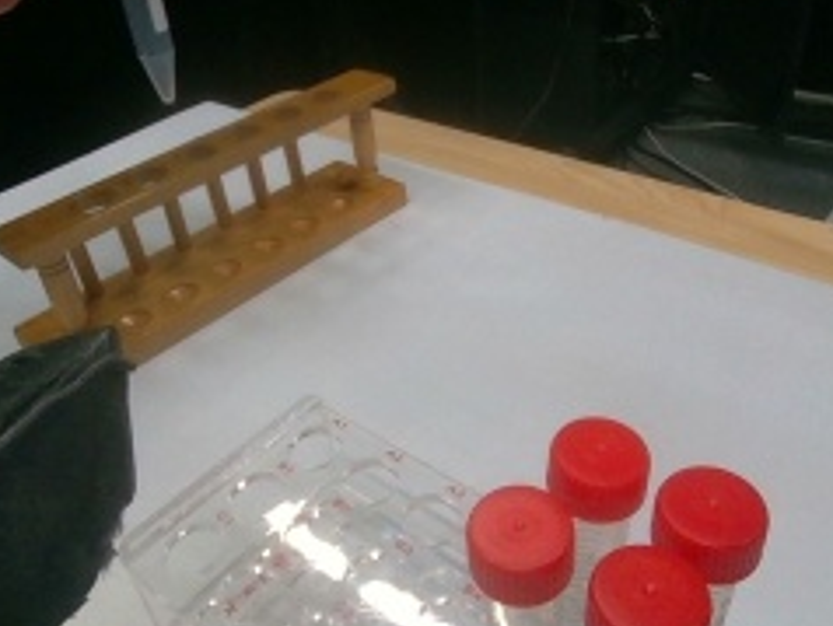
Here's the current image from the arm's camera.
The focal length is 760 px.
> I'm curious how wide the red screw cap seen at (519,529) is. Answer in a sentence.
It measures about 1.9 cm.
> How far back from the lens is the brown wooden tube rack? Tell me briefly.
Depth: 42.4 cm.
> From the camera, how far is the red screw cap seen at (519,529)? Answer in a sentence.
The red screw cap seen at (519,529) sits about 14.4 cm away.
